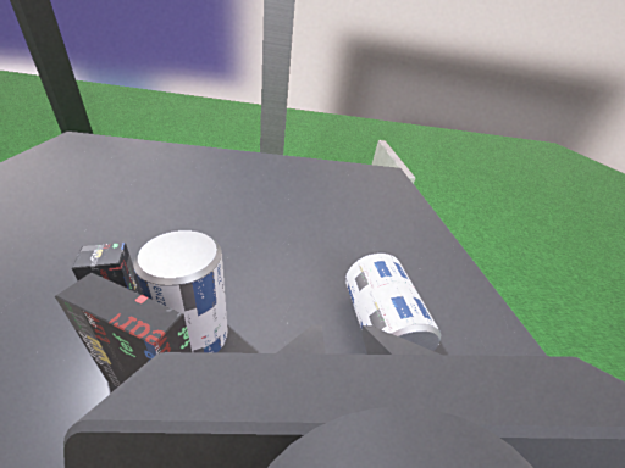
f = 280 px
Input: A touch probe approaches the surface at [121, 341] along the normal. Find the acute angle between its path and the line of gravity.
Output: 90°.
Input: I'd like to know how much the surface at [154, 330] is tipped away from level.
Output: 1°.
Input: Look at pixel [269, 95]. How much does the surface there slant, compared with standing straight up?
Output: 0°.
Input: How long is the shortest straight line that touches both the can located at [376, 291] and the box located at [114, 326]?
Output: 162 millimetres.
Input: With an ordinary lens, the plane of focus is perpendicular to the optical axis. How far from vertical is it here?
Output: 36°.
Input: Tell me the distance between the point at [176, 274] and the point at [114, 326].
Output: 49 millimetres.
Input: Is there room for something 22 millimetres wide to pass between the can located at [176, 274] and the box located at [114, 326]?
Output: No.
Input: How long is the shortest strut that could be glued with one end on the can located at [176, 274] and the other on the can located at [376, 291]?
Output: 143 millimetres.
